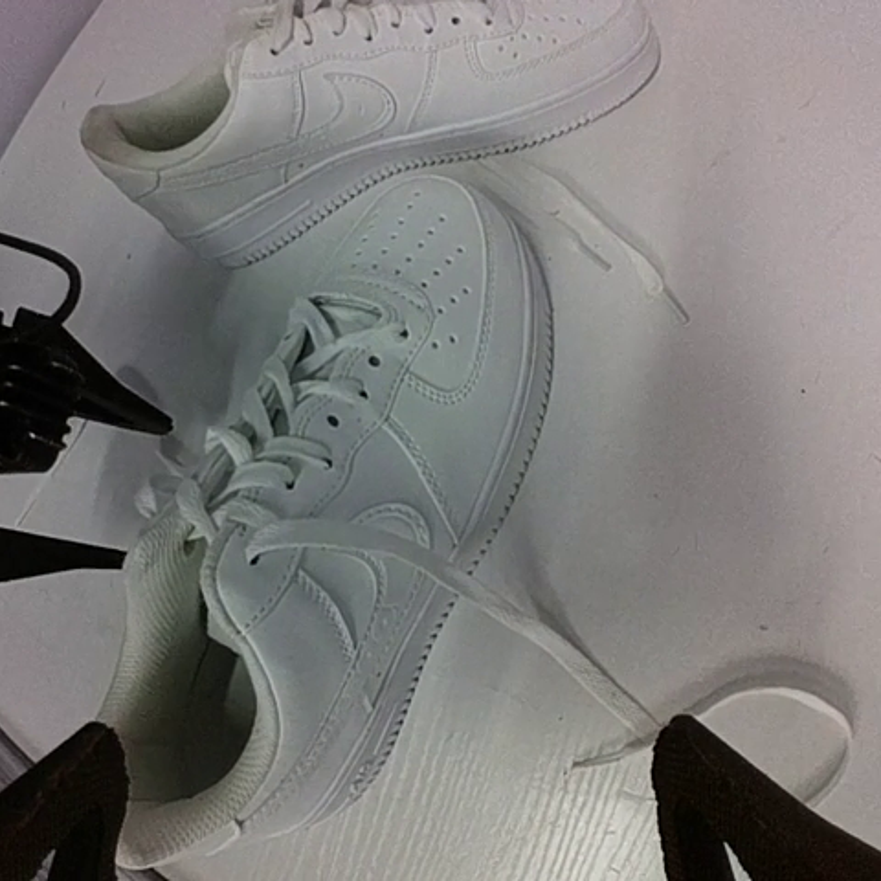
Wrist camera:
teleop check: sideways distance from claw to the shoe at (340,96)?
Left 2.3 centimetres
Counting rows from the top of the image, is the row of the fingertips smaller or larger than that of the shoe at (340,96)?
Larger
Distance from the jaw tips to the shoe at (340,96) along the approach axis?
22.5 centimetres
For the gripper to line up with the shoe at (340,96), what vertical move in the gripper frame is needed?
Up 11.2 centimetres
